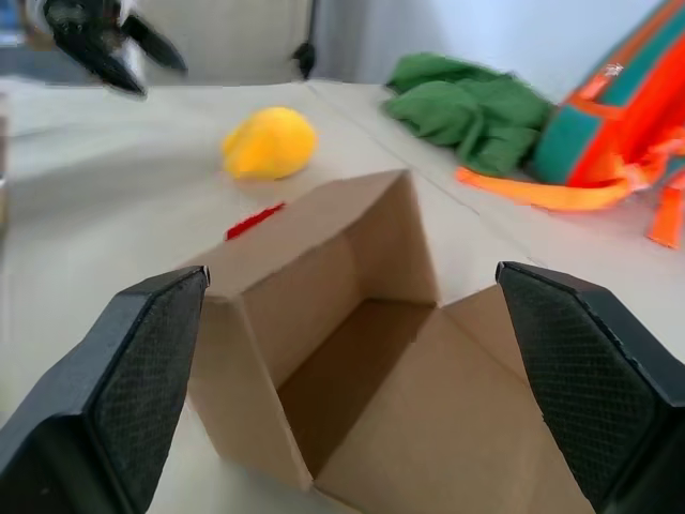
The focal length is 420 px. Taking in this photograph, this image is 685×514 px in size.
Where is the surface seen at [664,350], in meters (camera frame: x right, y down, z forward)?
(0.049, 0.014, 0.063)

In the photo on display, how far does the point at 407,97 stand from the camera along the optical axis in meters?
0.65

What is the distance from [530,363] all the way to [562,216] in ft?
1.59

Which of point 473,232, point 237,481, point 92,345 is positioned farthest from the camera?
point 473,232

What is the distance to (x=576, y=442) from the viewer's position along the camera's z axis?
72 millimetres

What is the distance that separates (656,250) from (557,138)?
0.17 metres

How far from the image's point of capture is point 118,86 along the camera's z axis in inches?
13.68

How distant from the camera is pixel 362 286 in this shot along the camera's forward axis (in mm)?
292

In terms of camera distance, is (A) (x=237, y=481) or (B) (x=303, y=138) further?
(B) (x=303, y=138)

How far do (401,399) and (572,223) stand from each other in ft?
1.29

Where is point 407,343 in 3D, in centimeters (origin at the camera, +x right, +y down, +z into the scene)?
(4.3, 5.2, 24.9)

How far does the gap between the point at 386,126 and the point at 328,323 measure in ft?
1.53

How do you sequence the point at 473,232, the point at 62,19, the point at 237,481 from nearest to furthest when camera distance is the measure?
the point at 237,481 → the point at 62,19 → the point at 473,232

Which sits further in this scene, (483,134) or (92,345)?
(483,134)

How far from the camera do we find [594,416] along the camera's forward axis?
0.220ft

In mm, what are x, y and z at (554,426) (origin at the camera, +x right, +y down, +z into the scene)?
(42, 33, 79)

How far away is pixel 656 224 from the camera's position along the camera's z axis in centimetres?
51.7

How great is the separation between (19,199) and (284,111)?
251 millimetres

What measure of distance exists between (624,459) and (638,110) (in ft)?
1.78

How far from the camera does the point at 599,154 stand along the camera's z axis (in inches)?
19.29

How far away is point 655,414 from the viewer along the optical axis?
5.6cm

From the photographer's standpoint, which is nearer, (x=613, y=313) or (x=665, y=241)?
(x=613, y=313)

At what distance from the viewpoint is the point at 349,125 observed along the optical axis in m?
0.63
